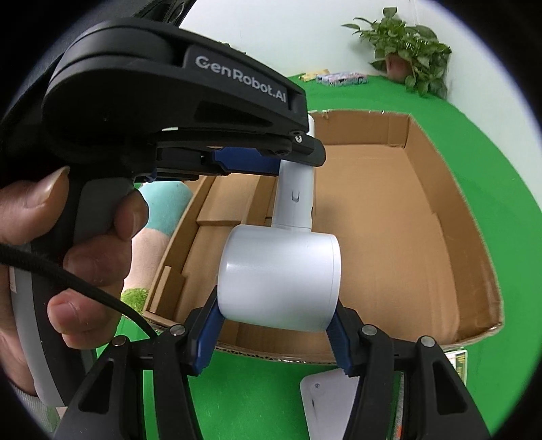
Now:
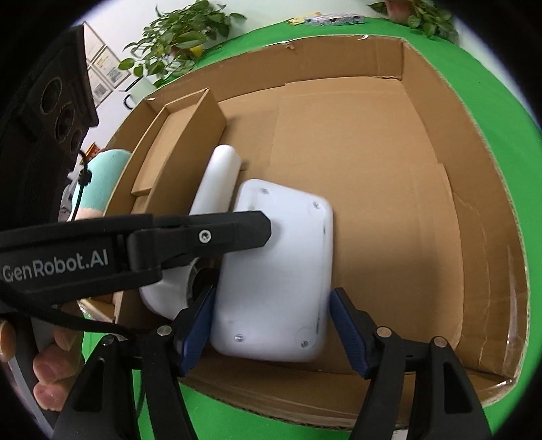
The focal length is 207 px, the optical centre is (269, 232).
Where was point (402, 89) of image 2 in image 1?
[405, 155]
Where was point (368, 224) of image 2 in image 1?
[392, 254]
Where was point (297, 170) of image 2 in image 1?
[341, 219]
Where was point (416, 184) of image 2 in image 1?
[418, 227]
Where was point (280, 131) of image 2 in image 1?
[322, 188]
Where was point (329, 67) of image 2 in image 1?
[353, 136]
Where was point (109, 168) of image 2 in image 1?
[174, 196]
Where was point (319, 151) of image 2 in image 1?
[354, 205]
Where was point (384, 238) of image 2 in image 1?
[402, 262]
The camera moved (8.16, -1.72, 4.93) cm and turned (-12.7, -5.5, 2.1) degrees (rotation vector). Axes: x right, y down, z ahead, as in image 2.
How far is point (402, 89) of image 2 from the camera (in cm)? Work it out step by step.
In image 1: (405, 155)
Lens distortion: too large to triangulate
Depth by eye ≈ 16.2 cm
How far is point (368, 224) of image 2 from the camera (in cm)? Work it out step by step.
In image 1: (392, 254)
Lens distortion: too large to triangulate
Depth by eye ≈ 13.0 cm
